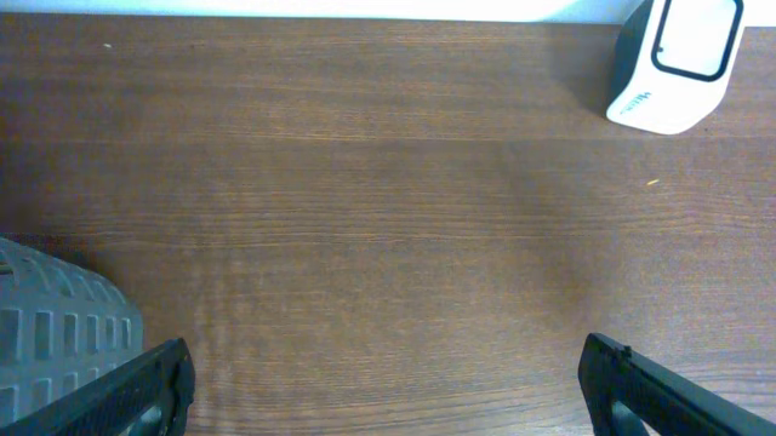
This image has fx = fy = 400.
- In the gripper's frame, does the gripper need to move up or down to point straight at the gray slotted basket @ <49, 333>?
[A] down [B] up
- A
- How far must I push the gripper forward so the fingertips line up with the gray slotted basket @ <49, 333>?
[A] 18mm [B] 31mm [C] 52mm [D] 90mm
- D
